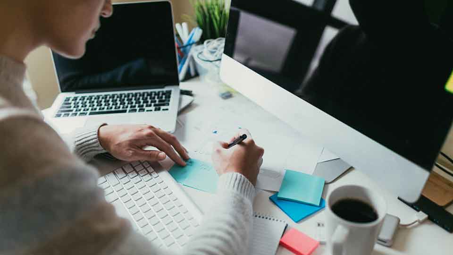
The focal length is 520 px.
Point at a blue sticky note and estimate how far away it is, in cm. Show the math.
Position in the image: (296, 208)
Opposite edges: (269, 198), (323, 208)
Size in pixels = sqrt((323 - 269)**2 + (208 - 198)**2) = 55 px
Real size ~ 9.9 cm
Distance from the camera = focal length * real size / size in pixels = 520 * 9.9 / 55 = 93.6 cm
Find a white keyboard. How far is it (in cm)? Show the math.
Position in the image: (152, 203)
Opposite edges: (111, 172), (192, 234)
Size in pixels = sqrt((192 - 111)**2 + (234 - 172)**2) = 102 px
Real size ~ 18.5 cm
Distance from the camera = focal length * real size / size in pixels = 520 * 18.5 / 102 = 94.3 cm
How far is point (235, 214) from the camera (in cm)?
85.4
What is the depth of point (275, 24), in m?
1.02
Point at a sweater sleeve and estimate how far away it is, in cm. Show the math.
Position in the image: (87, 143)
Opposite edges: (85, 161), (88, 127)
Size in pixels = sqrt((88 - 85)**2 + (161 - 127)**2) = 34 px
Real size ~ 6.9 cm
Distance from the camera = focal length * real size / size in pixels = 520 * 6.9 / 34 = 105.5 cm
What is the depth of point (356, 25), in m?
0.86
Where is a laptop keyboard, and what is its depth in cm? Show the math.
Position in the image: (115, 104)
Opposite edges: (59, 107), (170, 99)
Size in pixels = sqrt((170 - 59)**2 + (107 - 99)**2) = 111 px
Real size ~ 26.6 cm
Distance from the camera = focal length * real size / size in pixels = 520 * 26.6 / 111 = 124.6 cm
